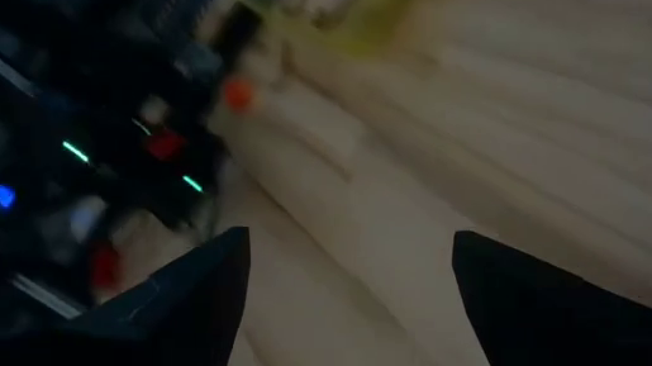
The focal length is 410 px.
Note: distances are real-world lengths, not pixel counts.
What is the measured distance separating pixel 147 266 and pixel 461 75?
0.506 metres

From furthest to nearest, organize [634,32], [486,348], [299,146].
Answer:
[299,146], [634,32], [486,348]

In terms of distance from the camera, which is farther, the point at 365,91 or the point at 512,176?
the point at 365,91

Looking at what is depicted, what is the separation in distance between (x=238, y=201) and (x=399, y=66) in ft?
0.865

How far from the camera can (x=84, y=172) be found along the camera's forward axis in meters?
0.370

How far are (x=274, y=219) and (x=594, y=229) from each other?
321mm

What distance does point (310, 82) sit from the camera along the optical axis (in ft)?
1.763

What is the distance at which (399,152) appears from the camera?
424 mm

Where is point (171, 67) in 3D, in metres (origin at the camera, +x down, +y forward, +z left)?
(-0.171, 0.601, 0.229)

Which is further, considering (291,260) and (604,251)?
(291,260)

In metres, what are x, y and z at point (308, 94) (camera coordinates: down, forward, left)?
(-0.115, 0.533, 0.023)

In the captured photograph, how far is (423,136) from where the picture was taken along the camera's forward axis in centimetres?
41.4

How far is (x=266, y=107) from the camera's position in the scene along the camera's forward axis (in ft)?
1.881

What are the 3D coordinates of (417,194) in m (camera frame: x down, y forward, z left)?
(0.011, 0.397, -0.087)

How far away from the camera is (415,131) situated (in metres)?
0.421

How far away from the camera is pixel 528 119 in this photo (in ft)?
1.176

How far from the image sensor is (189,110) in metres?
0.541

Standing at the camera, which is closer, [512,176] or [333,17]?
[512,176]

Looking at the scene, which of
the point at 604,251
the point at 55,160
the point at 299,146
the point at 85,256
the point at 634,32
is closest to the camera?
the point at 604,251

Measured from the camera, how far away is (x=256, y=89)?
1.972 feet

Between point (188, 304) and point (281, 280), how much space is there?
0.401 metres

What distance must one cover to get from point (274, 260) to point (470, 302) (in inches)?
15.37

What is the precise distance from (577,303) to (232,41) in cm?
66.3
